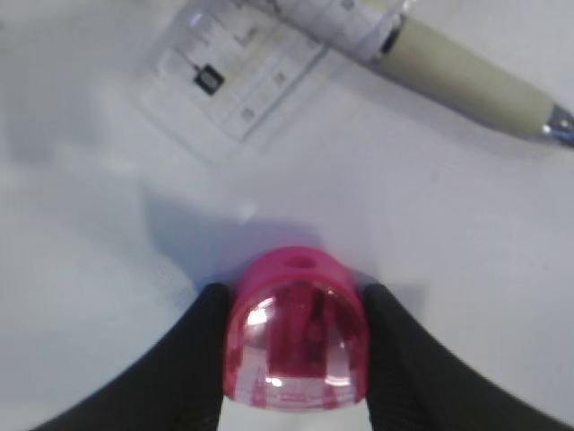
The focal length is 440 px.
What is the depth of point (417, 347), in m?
0.09
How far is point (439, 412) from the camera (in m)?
0.07
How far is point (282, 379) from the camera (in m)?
0.11
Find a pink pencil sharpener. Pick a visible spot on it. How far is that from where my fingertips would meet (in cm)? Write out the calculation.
Where the fingertips would meet: pixel (296, 317), depth ≈ 12.0 cm
Pink pencil sharpener: pixel (298, 340), depth ≈ 10.5 cm
Forward = object depth - fingertip depth = 10.5 - 12.0 = -1.5 cm
Right of the fingertips ≈ 0.0 cm
Down from the fingertips ≈ 0.2 cm
Straight-line distance = sqrt(forward^2 + right^2 + down^2) = sqrt((-1.5)^2 + 0.0^2 + 0.2^2) = 1.5 cm
